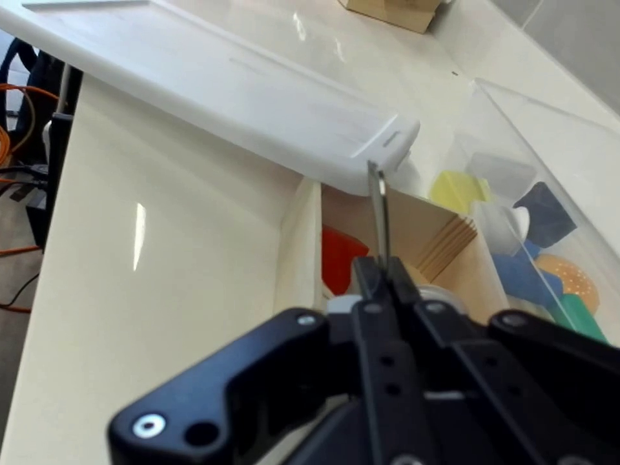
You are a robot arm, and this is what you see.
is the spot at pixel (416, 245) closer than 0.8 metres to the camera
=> yes
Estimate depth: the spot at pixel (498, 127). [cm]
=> 38.1
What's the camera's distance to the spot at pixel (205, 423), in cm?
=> 8.6
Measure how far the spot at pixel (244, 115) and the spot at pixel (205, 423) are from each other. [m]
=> 0.265
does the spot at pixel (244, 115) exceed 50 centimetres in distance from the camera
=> no
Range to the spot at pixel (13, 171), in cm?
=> 132.4
